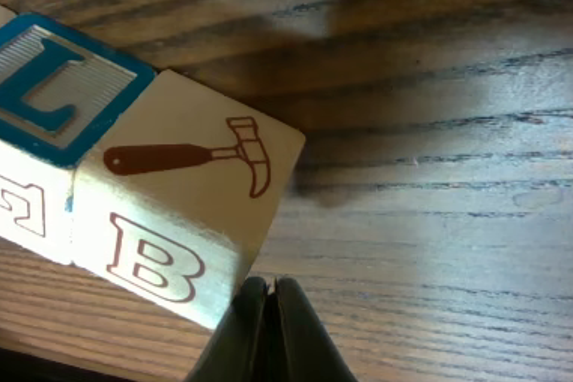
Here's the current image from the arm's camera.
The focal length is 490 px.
Estimate the distance from the camera to the hammer block at pixel (173, 209). (in inches) Reply in plain English. Answer: The hammer block at pixel (173, 209) sits 2.9 inches from the camera.
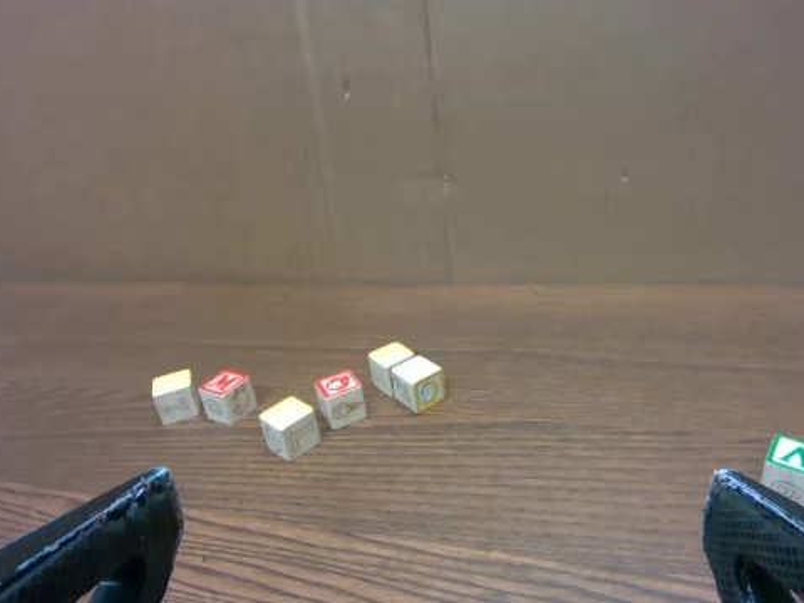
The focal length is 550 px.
Estimate the distance from the camera to the pale cube at pixel (416, 376). (in inches) Reply in plain English. Answer: The pale cube at pixel (416, 376) sits 16.8 inches from the camera.
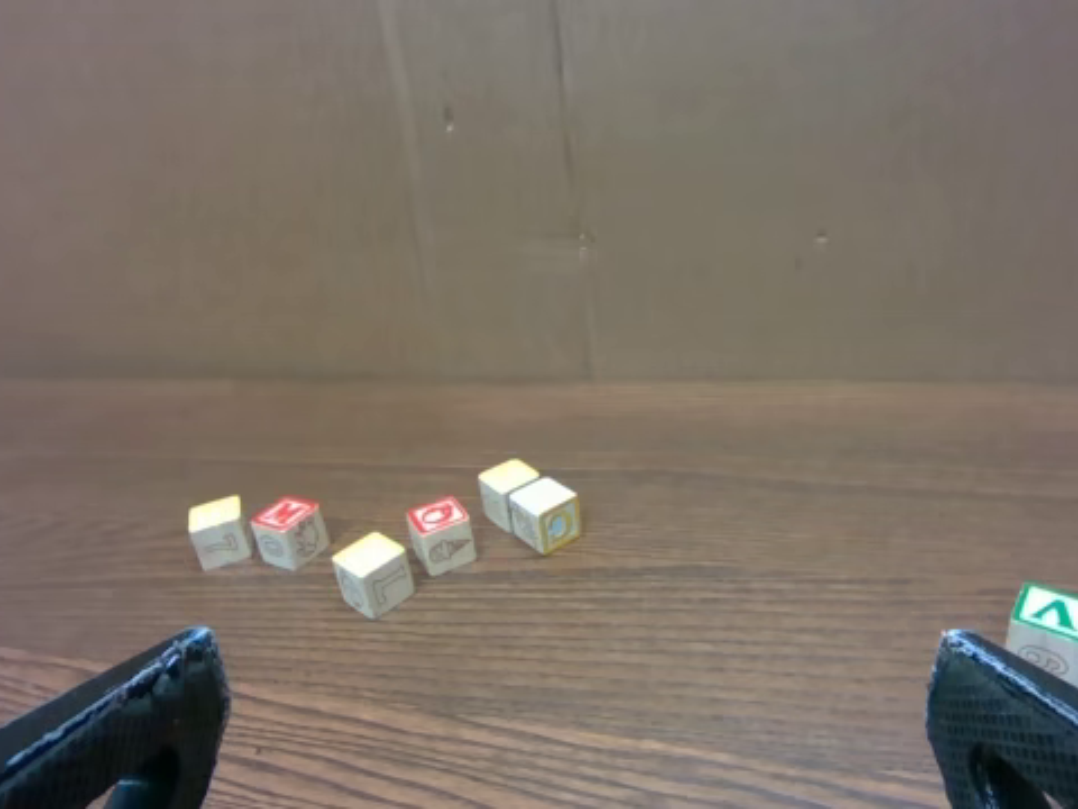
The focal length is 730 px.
Estimate the distance from the camera to the yellow-faced cube at pixel (371, 565). (in inches) Reply in plain English. Answer: The yellow-faced cube at pixel (371, 565) sits 15.3 inches from the camera.
